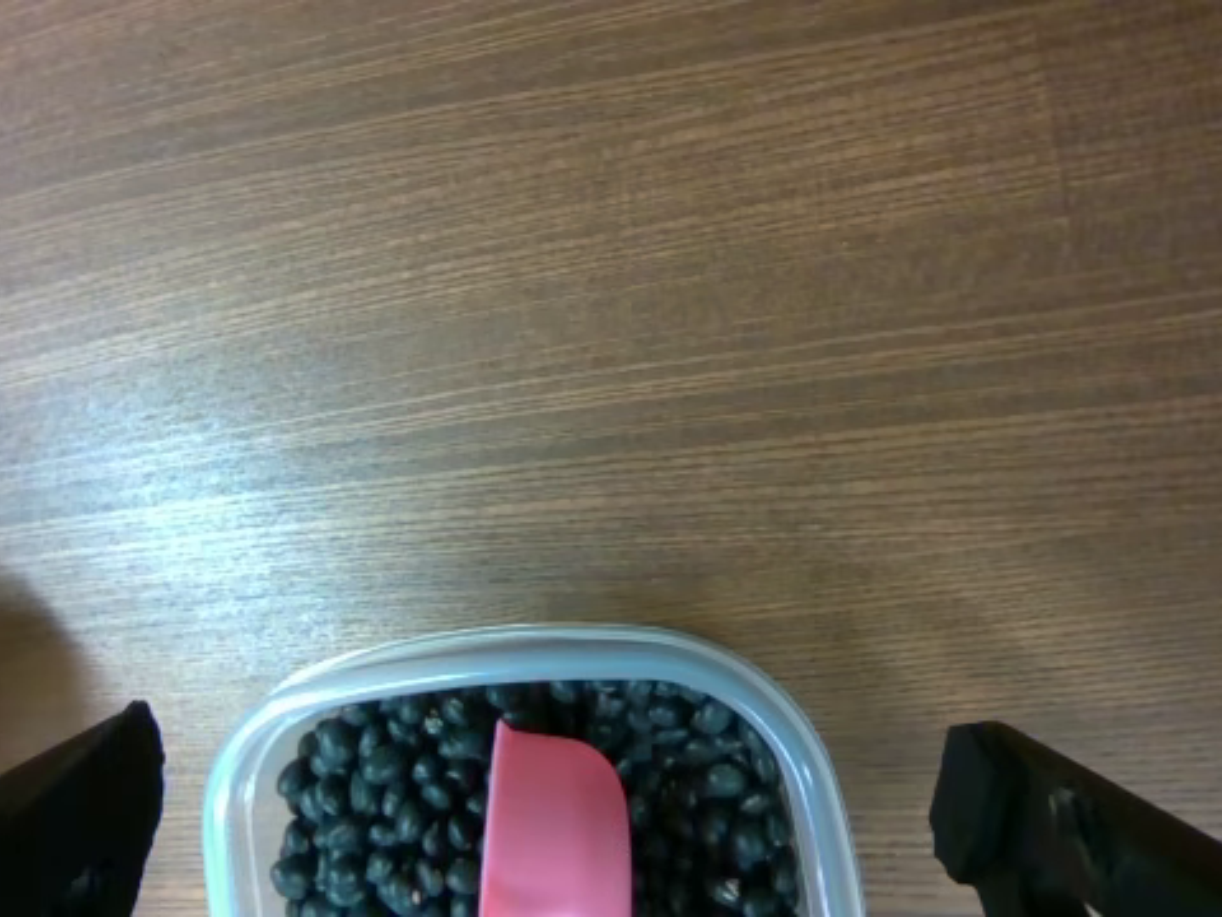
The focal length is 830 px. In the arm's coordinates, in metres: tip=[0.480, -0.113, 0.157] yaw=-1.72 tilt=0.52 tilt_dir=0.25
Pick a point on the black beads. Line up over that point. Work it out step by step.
Black beads: at (367, 778)
Spot straight below the gripper: (655, 628)
Offset right in the picture ≈ -0.075 m
Offset up in the picture ≈ -0.044 m
Picture right, in the arm's axes = (cos(yaw), sin(yaw)) = (cos(-1.72), sin(-1.72)) = (-0.149, -0.989)
Picture up, in the arm's axes = (-sin(yaw), cos(yaw)) = (0.989, -0.149)
Move = offset right * picture right + offset up * picture up = -0.075 * (-0.149, -0.989) + (-0.044) * (0.989, -0.149) = (-0.032, 0.081) m
New position = tip + move = (0.480, -0.113) + (-0.032, 0.081) = (0.448, -0.032) m
Length of the move = sqrt((-0.032)^2 + 0.081^2) = 0.087 m
Lined up already (within 0.02 m)? 0.087 >= 0.02, so no
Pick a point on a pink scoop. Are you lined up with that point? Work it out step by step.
Pink scoop: at (551, 816)
Spot straight below the gripper: (655, 628)
Offset right in the picture ≈ -0.024 m
Offset up in the picture ≈ -0.044 m
Picture right, in the arm's axes = (cos(yaw), sin(yaw)) = (cos(-1.72), sin(-1.72)) = (-0.149, -0.989)
Picture up, in the arm's axes = (-sin(yaw), cos(yaw)) = (0.989, -0.149)
Move = offset right * picture right + offset up * picture up = -0.024 * (-0.149, -0.989) + (-0.044) * (0.989, -0.149) = (-0.040, 0.030) m
New position = tip + move = (0.480, -0.113) + (-0.040, 0.030) = (0.440, -0.083) m
Length of the move = sqrt((-0.040)^2 + 0.030^2) = 0.050 m
Lined up (within 0.02 m)? 0.050 >= 0.02, so no
